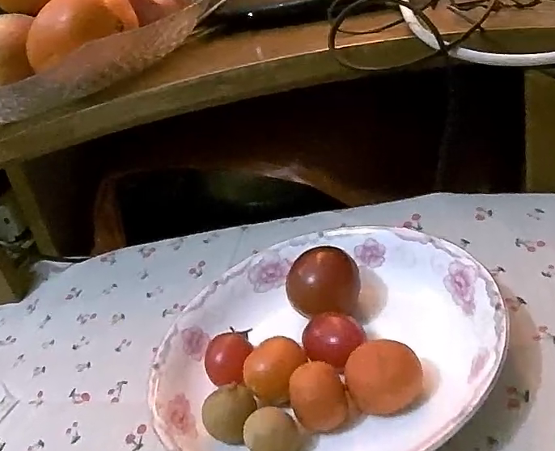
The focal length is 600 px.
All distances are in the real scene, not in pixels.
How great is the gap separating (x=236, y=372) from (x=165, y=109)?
204 millimetres

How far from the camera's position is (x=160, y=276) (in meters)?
0.444

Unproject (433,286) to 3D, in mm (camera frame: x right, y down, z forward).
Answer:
(84, 32, 316)

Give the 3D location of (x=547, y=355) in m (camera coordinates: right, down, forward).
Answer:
(0.134, 0.062, 0.272)

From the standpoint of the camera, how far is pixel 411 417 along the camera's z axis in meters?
0.258

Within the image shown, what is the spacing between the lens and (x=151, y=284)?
1.443 ft

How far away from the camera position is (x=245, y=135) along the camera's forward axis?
19.98 inches

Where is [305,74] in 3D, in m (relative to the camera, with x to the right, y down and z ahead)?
(0.015, -0.099, 0.385)

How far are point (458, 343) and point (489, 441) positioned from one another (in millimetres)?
54

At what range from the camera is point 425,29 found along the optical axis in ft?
1.191

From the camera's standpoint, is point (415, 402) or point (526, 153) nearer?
point (415, 402)

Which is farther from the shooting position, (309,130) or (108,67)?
(309,130)

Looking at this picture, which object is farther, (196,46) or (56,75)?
(196,46)

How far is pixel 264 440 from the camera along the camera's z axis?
25.6cm

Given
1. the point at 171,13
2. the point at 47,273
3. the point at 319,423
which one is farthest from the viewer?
the point at 47,273

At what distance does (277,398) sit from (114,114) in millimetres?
243

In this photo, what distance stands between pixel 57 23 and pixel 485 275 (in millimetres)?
329

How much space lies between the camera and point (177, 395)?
29.8cm

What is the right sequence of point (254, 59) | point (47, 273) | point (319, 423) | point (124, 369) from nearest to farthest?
point (319, 423)
point (124, 369)
point (254, 59)
point (47, 273)

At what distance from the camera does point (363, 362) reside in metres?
0.264

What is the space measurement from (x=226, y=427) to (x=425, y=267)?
0.456 ft

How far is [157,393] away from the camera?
29.0 cm

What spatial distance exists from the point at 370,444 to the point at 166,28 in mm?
312
